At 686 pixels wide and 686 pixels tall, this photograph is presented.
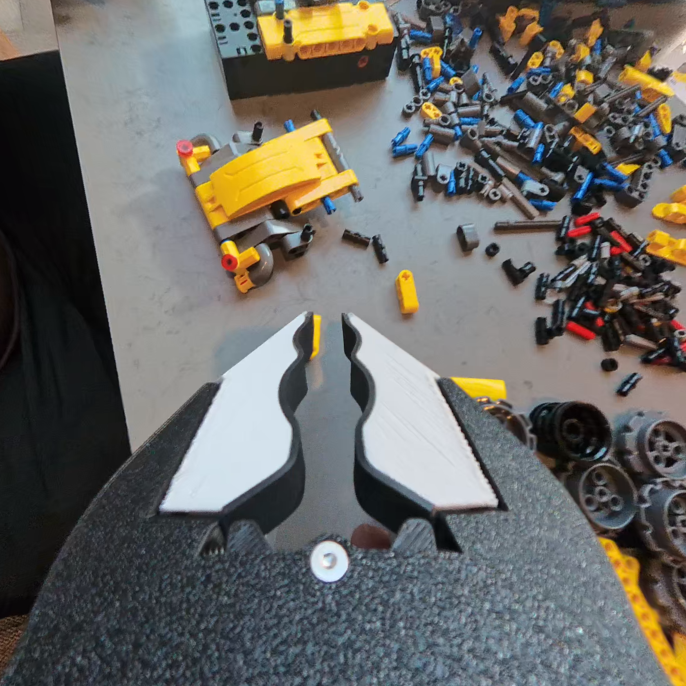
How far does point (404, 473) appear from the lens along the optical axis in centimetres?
7.0

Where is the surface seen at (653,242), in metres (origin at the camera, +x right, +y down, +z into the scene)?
(0.194, -0.062, 0.217)

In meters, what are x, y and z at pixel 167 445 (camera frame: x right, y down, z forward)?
(-0.041, 0.024, 0.073)

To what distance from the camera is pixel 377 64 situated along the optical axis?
21.2cm

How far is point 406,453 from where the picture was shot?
2.92 inches

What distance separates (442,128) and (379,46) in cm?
5.9

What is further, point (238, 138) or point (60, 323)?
point (60, 323)

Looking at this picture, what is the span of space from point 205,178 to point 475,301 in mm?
162

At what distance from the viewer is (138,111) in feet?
0.64

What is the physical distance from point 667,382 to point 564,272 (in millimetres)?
88

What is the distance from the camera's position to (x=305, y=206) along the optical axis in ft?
0.57

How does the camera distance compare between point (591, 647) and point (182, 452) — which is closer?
point (591, 647)

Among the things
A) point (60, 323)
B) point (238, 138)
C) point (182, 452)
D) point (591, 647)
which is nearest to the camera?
point (591, 647)

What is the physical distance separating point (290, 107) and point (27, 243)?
0.27 m

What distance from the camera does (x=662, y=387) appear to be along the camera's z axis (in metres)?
0.20

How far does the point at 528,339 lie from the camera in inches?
7.71

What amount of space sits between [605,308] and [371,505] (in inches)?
7.94

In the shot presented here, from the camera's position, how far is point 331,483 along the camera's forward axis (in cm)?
16.2

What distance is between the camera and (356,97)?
21.9cm

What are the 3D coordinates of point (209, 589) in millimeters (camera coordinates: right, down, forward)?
(-20, 36, 46)

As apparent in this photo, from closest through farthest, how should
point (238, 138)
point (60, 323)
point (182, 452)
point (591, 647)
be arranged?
point (591, 647) → point (182, 452) → point (238, 138) → point (60, 323)

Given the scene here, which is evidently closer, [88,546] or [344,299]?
[88,546]

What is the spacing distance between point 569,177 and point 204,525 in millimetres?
273
